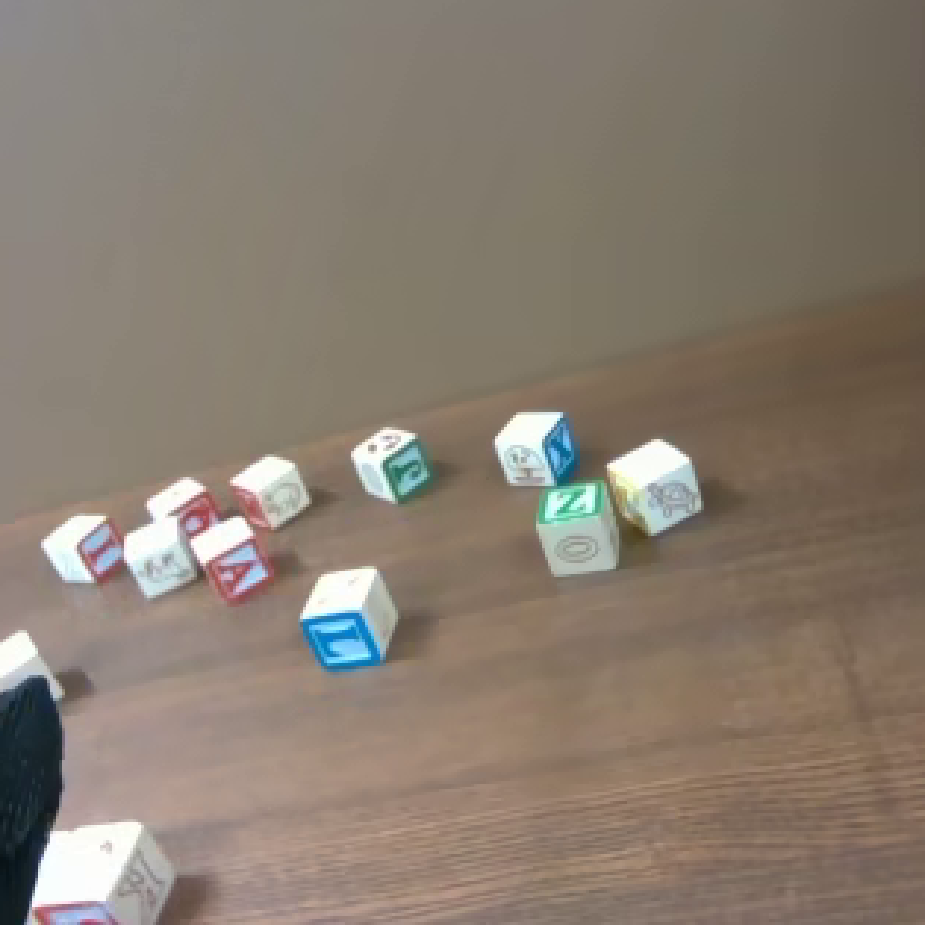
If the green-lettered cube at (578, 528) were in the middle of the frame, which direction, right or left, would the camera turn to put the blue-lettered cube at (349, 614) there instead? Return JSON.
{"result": "left"}
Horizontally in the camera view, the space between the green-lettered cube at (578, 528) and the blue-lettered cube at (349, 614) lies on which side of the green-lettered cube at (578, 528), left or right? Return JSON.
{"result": "left"}
